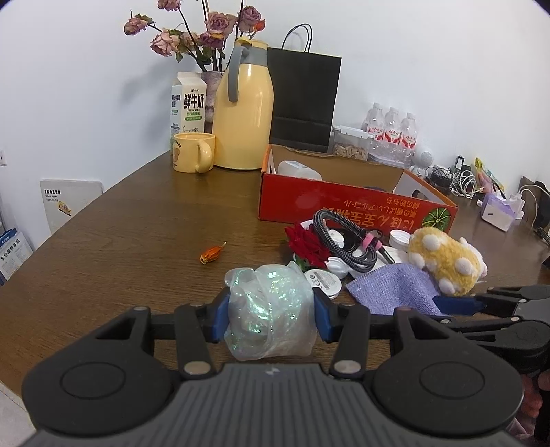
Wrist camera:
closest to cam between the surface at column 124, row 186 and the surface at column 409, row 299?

Comparing the surface at column 124, row 186 and the surface at column 409, row 299, the smaller distance from the camera belongs to the surface at column 409, row 299.

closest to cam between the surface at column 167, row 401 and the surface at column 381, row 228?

Comparing the surface at column 167, row 401 and the surface at column 381, row 228, the smaller distance from the camera belongs to the surface at column 167, row 401.

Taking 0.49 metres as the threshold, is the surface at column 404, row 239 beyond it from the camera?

No

